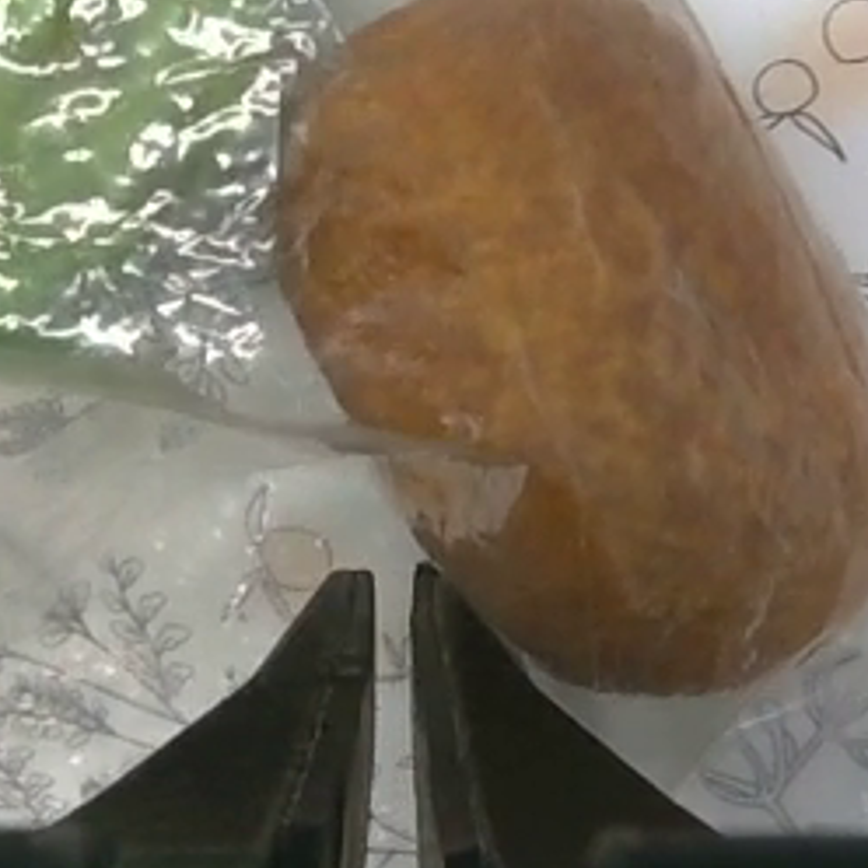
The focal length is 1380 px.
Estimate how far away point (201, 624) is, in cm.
18.1
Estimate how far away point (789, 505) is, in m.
0.120
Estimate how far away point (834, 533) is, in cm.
12.3
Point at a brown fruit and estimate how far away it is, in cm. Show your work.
Position in the image: (554, 271)
Edges: (399, 13), (781, 661)
Size in pixels = sqrt((781 - 399)^2 + (661 - 13)^2) = 752 px
Physical size: about 6.8 cm
Distance from the camera = focal length * physical size / size in pixels = 1380 * 6.8 / 752 = 12.5 cm
